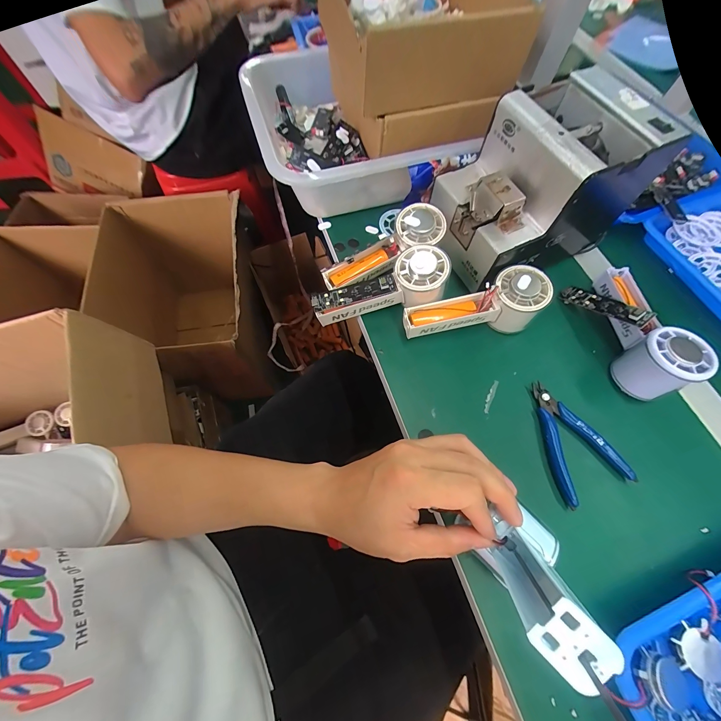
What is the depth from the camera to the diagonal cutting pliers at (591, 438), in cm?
31.4
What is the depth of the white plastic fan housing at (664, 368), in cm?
31.7
